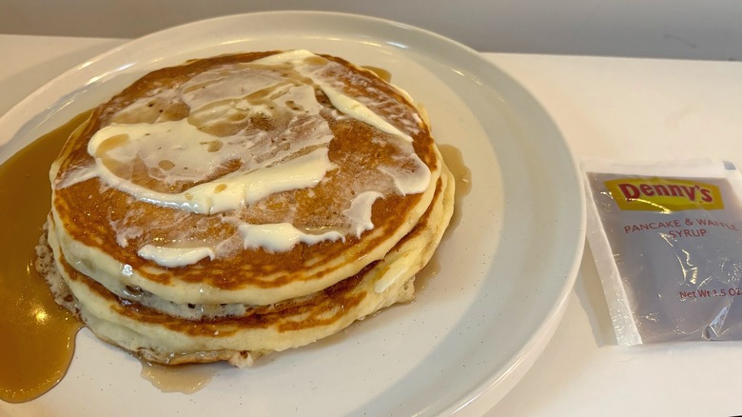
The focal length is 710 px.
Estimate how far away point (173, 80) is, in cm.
30.1
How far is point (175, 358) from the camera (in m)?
0.23
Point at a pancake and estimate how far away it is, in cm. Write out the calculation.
Position in the image: (243, 208)
Edge pixels: (40, 253), (442, 162)
Apparent size = √((442 - 40)² + (253 - 162)²) = 412 px
True size ≈ 14.5 cm
Depth = focal length × true size / apparent size = 710 × 14.5 / 412 = 25.0 cm
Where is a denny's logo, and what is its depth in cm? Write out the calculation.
Position in the image: (664, 194)
Edge pixels: (608, 189), (720, 197)
Apparent size = √((720 - 608)² + (197 - 189)²) = 112 px
True size ≈ 4.6 cm
Depth = focal length × true size / apparent size = 710 × 4.6 / 112 = 29.2 cm
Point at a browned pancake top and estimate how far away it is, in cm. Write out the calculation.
Position in the image: (292, 207)
Edge pixels: (55, 209), (438, 167)
Apparent size = √((438 - 55)² + (209 - 167)²) = 385 px
True size ≈ 13.4 cm
Depth = focal length × true size / apparent size = 710 × 13.4 / 385 = 24.7 cm
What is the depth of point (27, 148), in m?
0.29
